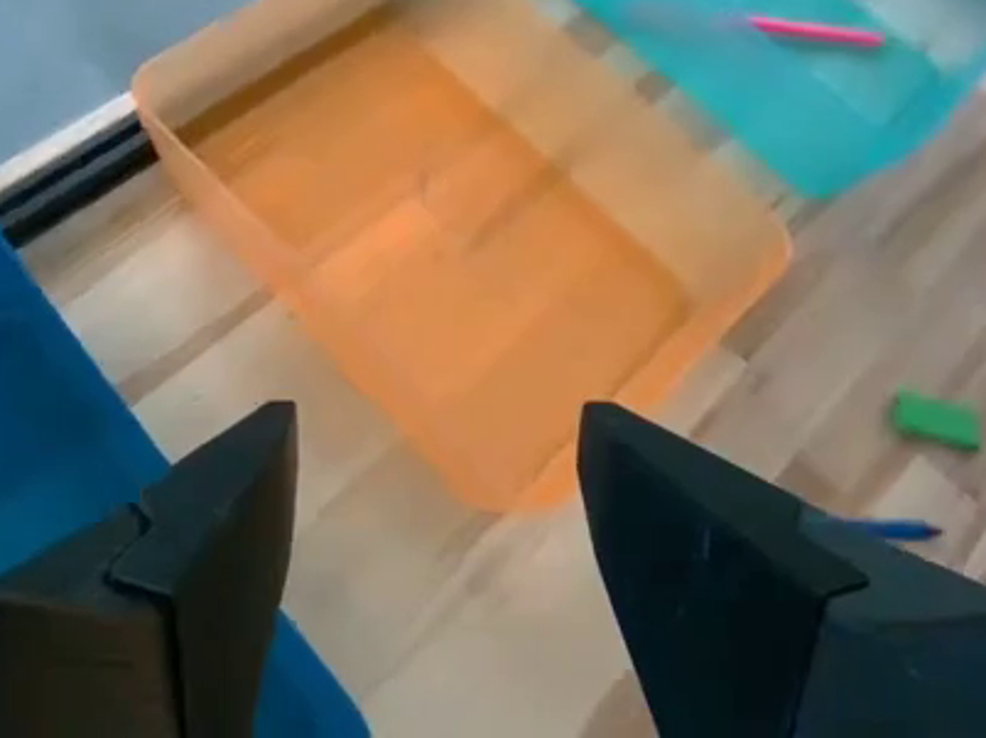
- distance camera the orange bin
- Approximately 415 mm.
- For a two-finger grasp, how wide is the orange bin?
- Just about 269 mm.
